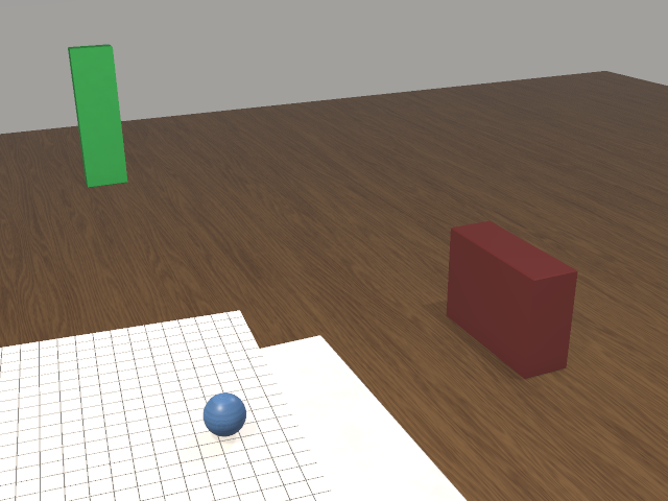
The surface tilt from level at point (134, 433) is 0°.
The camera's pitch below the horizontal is 23°.
